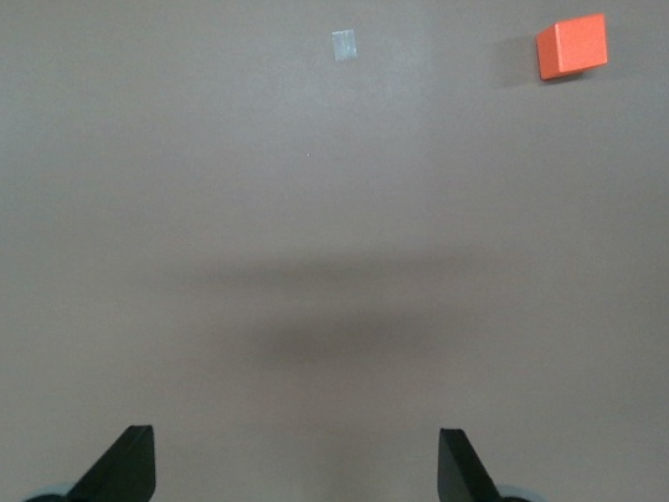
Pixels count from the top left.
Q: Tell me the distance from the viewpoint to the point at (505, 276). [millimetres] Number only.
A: 583
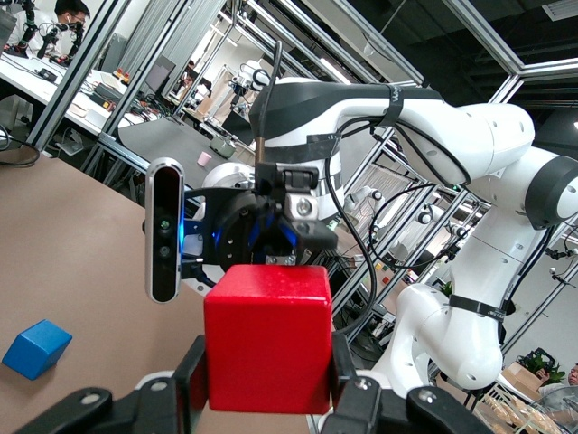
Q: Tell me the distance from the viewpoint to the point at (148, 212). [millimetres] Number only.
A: 247
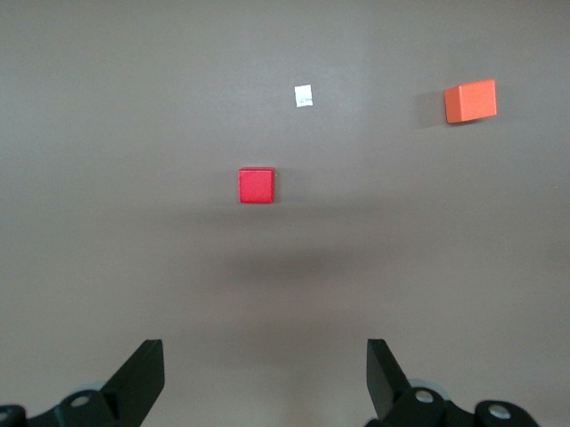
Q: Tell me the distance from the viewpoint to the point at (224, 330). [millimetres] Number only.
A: 602
